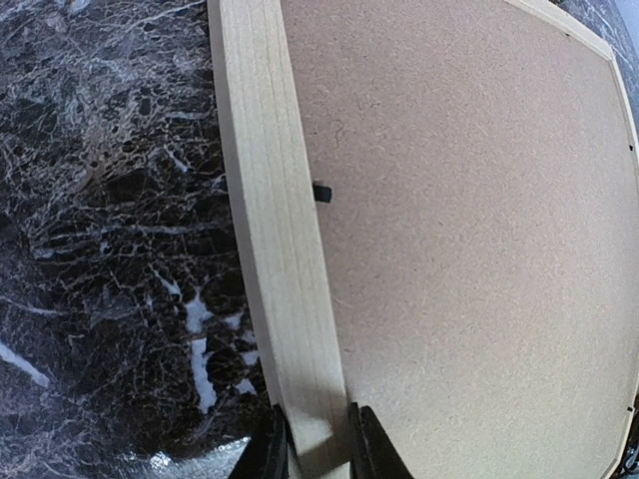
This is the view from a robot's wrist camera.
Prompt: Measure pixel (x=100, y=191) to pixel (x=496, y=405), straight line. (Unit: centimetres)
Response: 17.3 cm

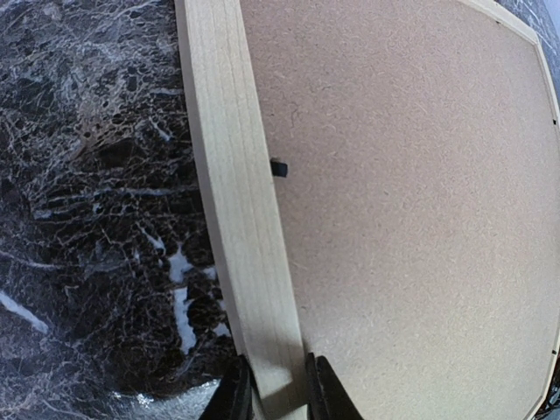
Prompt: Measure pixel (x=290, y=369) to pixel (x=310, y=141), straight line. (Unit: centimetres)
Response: 7.9 cm

